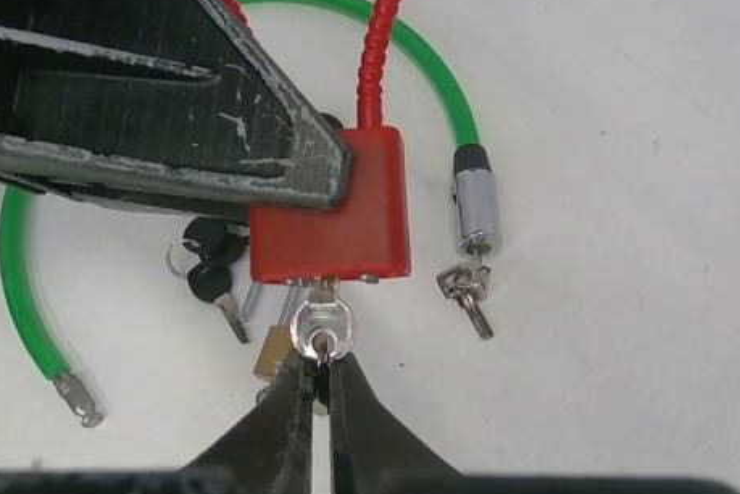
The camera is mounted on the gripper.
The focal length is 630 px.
Suppose the key @ (210, 284) is slid to the left in the camera's view while the gripper stays still. Relative to the gripper, is the key @ (210, 284) moving away from it or toward it?
Answer: away from it
When the key @ (210, 284) is spotted after the rigid red lock during a straight side-to-side glance across the photo, toward which side, right or left, is the glance moving?
Answer: left
If the camera photo were rotated 180 degrees, which side of the rigid red lock would the silver cylinder @ (473, 184) appear on: right or left?
Answer: left
Should someone push the silver cylinder @ (473, 184) leftward, as the camera sees it, to bring it within the gripper's reach?
Answer: yes
